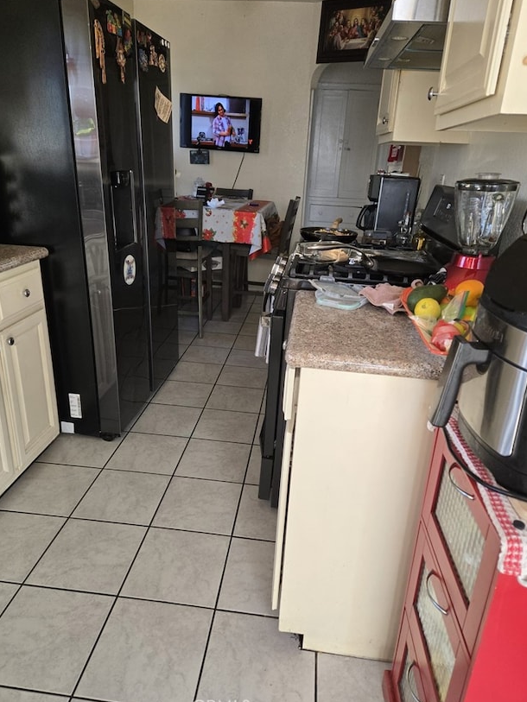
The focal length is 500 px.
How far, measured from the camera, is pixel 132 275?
2.35 m

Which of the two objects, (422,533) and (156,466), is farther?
(156,466)

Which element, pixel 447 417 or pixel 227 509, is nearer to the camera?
pixel 447 417

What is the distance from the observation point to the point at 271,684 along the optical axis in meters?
1.33

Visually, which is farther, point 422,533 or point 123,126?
point 123,126

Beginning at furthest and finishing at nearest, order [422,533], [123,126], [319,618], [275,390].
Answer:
[123,126]
[275,390]
[319,618]
[422,533]

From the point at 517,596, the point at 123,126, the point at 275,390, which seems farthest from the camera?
the point at 123,126

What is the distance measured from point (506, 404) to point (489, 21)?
2.52ft

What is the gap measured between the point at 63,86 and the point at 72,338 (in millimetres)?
996

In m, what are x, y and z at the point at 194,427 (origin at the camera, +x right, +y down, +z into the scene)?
(-0.35, 0.39, 2.50)

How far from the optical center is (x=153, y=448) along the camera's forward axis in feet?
7.59

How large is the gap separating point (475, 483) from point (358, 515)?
18.3 inches

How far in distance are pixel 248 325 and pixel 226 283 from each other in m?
0.37

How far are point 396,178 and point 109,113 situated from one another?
137cm

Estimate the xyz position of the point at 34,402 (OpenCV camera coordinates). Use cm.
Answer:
(-95, 22, 206)

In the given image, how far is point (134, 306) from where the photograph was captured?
239 centimetres

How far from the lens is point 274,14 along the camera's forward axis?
14.3 feet

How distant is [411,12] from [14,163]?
5.04 feet

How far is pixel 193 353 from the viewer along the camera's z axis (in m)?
3.39

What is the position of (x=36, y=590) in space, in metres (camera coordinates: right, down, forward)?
(-0.72, 0.76, 1.56)

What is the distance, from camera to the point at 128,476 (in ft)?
6.95

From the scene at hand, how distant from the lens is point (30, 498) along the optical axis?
6.41ft

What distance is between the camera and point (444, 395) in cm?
85
